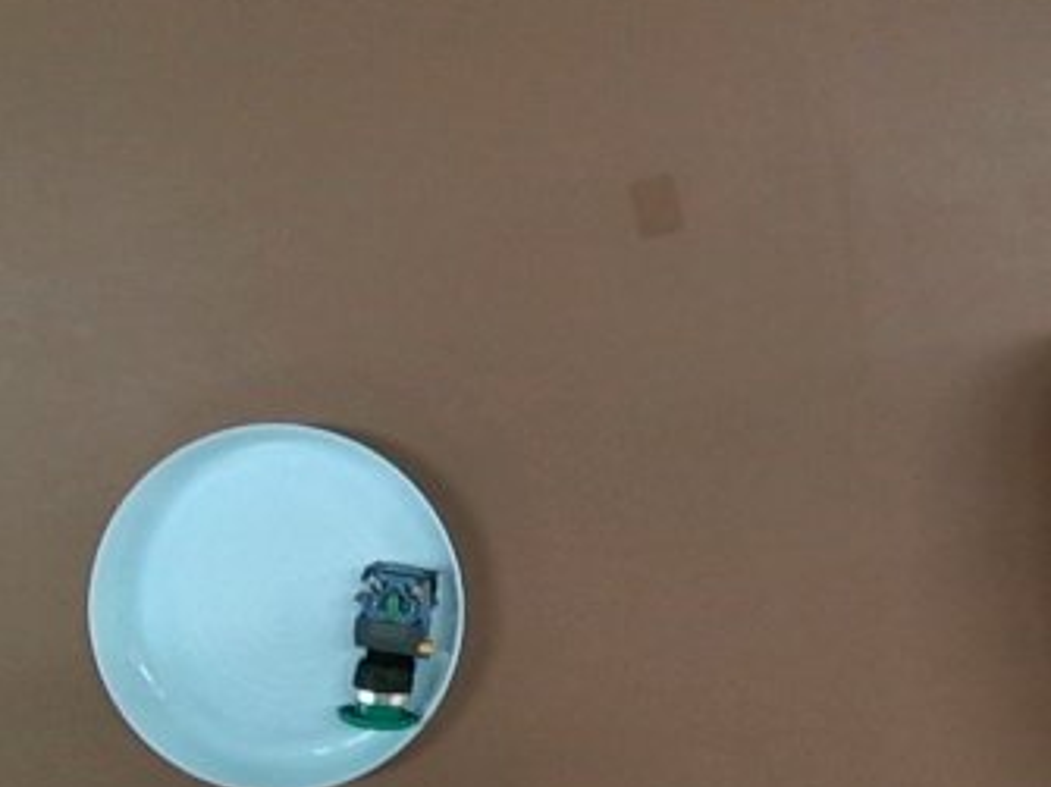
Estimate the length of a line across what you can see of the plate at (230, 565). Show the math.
Actual size ≈ 18.4 cm
Opposite edges: (89, 608), (462, 608)
Apparent size = 462 - 89 = 373 px
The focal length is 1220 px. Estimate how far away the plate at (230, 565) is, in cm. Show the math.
Distance from the camera = focal length × actual size / apparent size = 1220 × 18.4 / 373 = 60.2 cm
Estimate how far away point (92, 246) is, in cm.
61.2
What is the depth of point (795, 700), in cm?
62.7
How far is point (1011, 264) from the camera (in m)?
0.626
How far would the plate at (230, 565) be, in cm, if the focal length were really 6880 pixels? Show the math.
Distance from the camera = focal length × actual size / apparent size = 6880 × 18.4 / 373 = 339.4 cm
